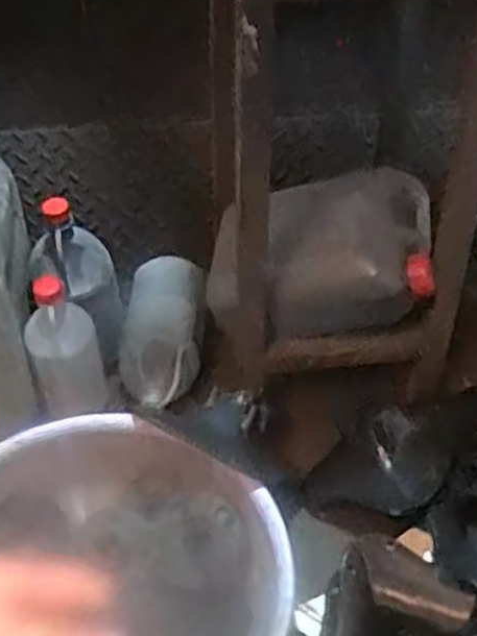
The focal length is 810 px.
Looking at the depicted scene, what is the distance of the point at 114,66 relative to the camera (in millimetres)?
938

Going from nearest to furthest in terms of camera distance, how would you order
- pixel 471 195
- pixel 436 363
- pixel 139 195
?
pixel 471 195
pixel 436 363
pixel 139 195

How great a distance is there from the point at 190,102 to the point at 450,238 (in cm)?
37.8

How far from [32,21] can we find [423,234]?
47.8cm

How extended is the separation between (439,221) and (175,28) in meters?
0.37

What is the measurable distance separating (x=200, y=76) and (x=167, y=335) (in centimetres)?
33.2

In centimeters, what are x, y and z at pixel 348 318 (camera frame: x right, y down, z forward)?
(12.3, 0.0, 91.6)

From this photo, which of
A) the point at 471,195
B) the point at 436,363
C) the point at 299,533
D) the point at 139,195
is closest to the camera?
the point at 471,195

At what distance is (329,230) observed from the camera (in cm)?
92.4

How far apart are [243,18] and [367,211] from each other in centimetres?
35.9

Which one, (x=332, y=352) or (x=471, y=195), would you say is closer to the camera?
(x=471, y=195)

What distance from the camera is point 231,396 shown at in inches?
37.14

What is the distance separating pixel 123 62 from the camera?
93.4cm

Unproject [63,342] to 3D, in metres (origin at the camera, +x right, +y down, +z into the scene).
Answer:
(-0.208, 0.029, 0.957)

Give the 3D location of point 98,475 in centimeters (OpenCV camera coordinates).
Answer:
(-16.0, 18.1, 93.3)

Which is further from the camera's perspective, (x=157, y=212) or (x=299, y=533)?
(x=157, y=212)

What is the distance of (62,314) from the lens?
36.56 inches

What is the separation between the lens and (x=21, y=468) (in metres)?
0.92

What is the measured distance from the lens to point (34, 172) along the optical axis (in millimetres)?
1137

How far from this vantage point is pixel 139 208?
1208 mm

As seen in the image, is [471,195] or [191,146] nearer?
[471,195]

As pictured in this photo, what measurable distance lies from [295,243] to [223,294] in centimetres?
11.6

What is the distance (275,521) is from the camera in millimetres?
809
